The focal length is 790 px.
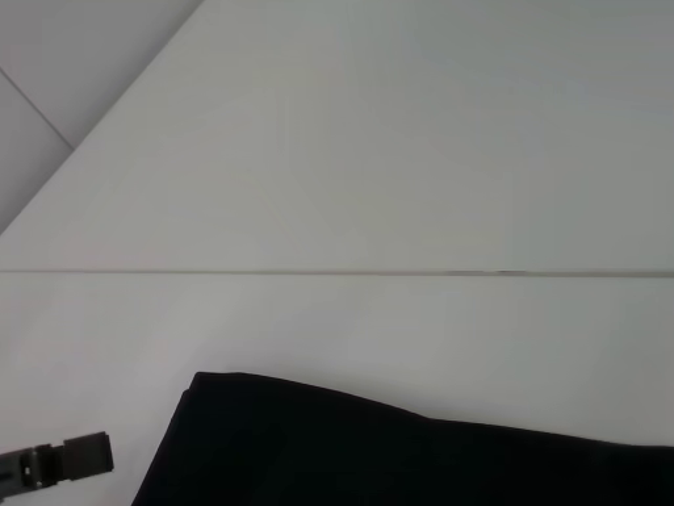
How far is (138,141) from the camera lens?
0.812m

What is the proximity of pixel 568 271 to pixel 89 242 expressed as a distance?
1.484 feet

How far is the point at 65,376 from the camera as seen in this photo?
0.568 metres

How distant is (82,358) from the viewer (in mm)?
574

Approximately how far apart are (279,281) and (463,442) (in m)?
0.197

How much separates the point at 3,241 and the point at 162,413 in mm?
409

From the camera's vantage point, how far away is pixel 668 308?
35.3cm

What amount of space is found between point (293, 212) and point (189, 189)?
14.7 cm

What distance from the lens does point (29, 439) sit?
536 millimetres

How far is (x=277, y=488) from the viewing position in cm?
39.1

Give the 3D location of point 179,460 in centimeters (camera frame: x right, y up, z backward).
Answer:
(-8.4, -11.1, -43.2)

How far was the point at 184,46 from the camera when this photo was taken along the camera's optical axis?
94.5 centimetres

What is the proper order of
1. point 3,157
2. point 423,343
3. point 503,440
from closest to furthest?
point 503,440, point 423,343, point 3,157

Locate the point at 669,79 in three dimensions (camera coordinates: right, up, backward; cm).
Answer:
(19.2, 10.0, -46.0)

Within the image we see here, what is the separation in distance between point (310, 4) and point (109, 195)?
292 mm

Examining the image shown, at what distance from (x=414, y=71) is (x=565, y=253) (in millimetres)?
264

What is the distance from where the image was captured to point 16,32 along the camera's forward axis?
33.63 inches

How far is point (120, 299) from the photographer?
60.7cm

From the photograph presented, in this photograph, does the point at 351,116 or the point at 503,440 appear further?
the point at 351,116

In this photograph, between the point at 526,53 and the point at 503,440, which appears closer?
the point at 503,440

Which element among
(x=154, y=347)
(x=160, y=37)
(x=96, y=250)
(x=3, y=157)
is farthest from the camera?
(x=160, y=37)

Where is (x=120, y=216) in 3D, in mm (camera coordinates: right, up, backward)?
(-193, 33, -710)

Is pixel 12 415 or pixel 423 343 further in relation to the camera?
pixel 12 415
